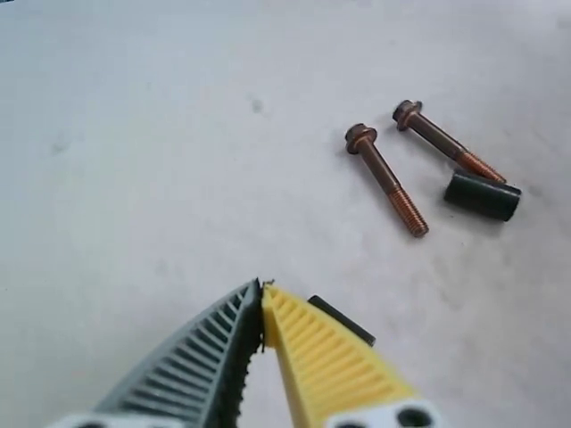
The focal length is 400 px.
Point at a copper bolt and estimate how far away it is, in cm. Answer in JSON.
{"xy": [359, 137], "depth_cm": 23.7}
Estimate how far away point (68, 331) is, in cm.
20.7
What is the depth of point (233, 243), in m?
0.223
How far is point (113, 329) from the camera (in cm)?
20.5
